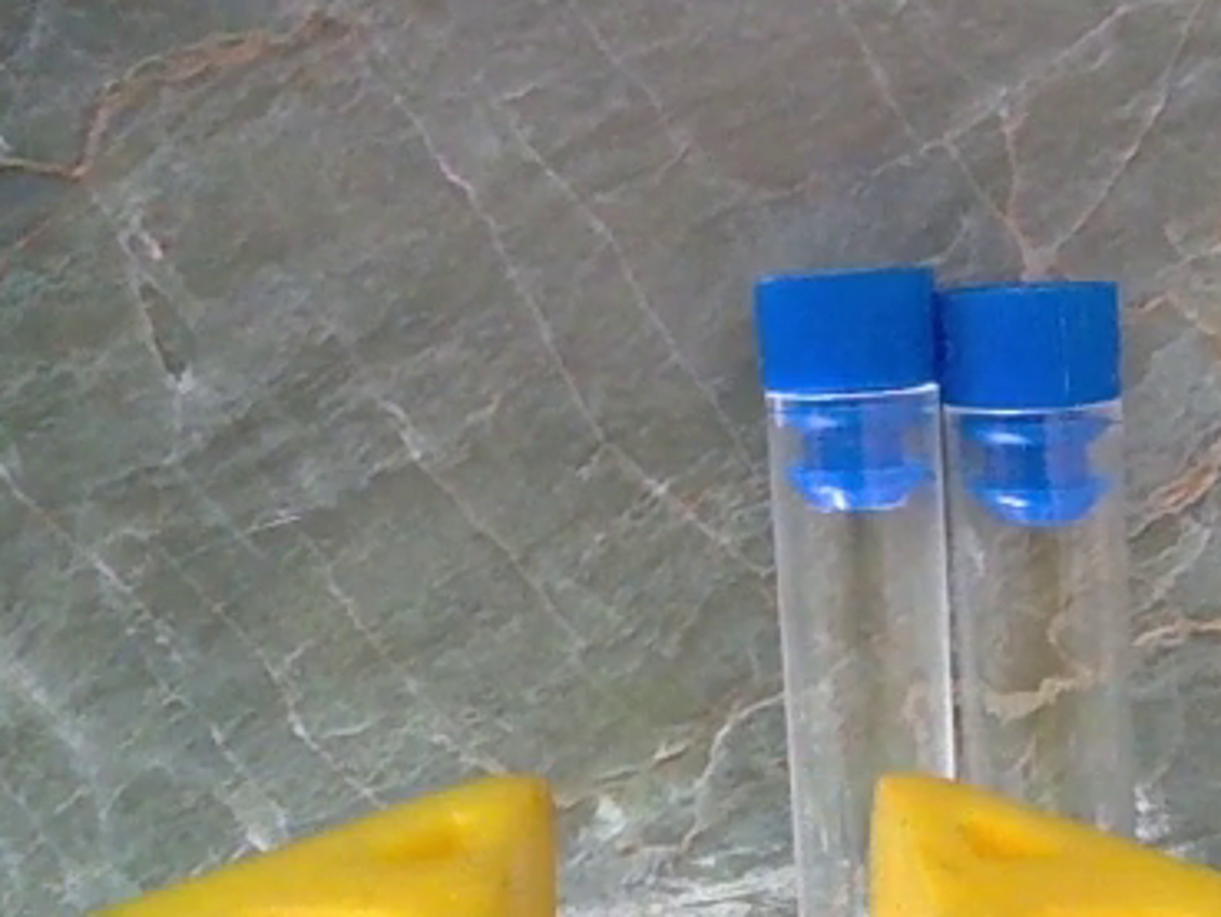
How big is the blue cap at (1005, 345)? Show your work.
True span ≈ 1.5 cm
Endpoints: (941, 345), (1120, 345)
Span in the image = 1120 − 941 = 179 px
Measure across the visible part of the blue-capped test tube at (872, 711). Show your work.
True span ≈ 1.6 cm
Endpoints: (787, 716), (952, 707)
Span in the image = √((952 − 787)² + (716 − 707)²) = 165 px
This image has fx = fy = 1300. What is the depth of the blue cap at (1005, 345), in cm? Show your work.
Distance from the camera = focal length × true span ÷ span in the image = 1300 × 1.5 ÷ 179 = 10.9 cm
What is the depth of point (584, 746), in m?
0.126
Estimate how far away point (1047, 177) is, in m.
0.119
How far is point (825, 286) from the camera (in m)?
0.111
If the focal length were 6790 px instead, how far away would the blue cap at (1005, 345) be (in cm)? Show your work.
Distance from the camera = focal length × true span ÷ span in the image = 6790 × 1.5 ÷ 179 = 56.9 cm
